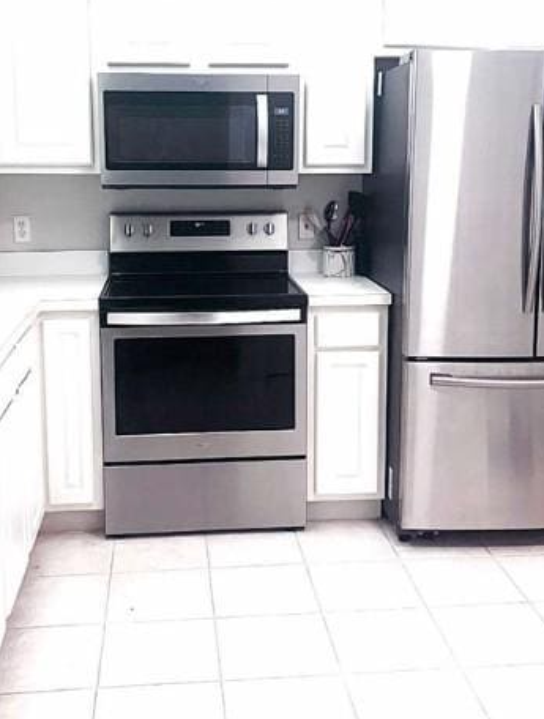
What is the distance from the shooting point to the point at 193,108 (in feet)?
9.68

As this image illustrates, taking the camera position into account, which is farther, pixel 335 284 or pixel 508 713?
pixel 335 284

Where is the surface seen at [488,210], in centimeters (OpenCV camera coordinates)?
(73, -50, 274)

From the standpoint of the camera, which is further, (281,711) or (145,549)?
(145,549)

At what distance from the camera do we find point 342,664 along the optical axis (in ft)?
7.81

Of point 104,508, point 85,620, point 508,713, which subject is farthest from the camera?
point 104,508

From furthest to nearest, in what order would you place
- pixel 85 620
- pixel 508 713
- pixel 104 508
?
pixel 104 508 > pixel 85 620 > pixel 508 713

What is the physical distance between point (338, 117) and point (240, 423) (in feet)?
4.01

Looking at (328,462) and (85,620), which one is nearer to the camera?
(85,620)

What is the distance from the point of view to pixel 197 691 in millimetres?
2269

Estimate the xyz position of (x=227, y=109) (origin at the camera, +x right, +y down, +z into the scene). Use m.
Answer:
(-0.16, -0.92, 2.96)

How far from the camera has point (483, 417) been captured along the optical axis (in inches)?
115

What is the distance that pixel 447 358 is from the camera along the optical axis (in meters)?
2.88

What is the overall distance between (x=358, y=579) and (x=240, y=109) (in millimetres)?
1700

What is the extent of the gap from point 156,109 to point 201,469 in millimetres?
1322

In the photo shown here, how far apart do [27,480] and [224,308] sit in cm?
85

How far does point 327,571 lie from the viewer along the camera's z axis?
9.48ft

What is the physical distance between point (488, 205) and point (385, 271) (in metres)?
0.51

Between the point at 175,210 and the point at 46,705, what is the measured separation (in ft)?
6.20

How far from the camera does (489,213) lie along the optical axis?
8.99 feet

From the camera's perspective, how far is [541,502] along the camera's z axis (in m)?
3.03

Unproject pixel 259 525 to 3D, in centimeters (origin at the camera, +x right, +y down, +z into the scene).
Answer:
(-5, 61, 314)

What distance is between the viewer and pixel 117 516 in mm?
3070
